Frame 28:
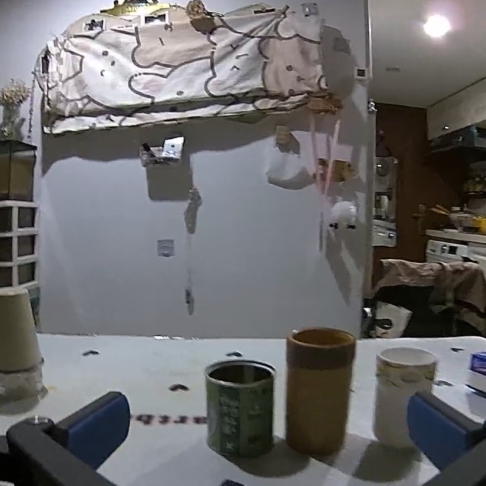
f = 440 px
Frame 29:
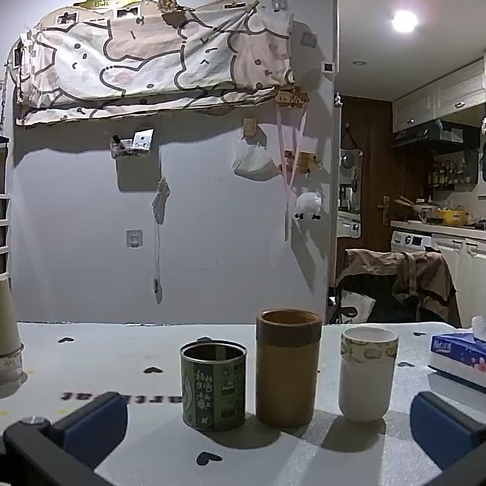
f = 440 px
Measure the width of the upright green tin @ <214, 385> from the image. Maybe 6.7 cm.
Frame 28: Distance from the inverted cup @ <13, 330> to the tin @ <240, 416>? ~32.3 cm
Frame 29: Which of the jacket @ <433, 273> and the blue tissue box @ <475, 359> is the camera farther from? It would be the jacket.
